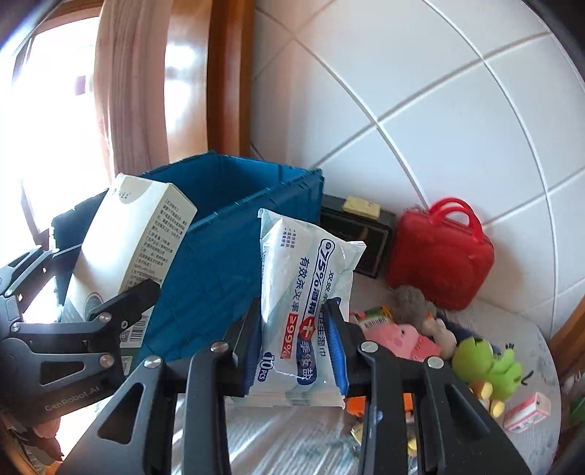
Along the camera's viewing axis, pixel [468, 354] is 12 inches out.
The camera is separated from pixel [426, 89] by 16 inches.
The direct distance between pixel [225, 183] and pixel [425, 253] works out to 24 inches.
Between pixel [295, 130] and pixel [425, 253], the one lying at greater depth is pixel [295, 130].
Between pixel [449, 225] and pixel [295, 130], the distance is 22 inches.
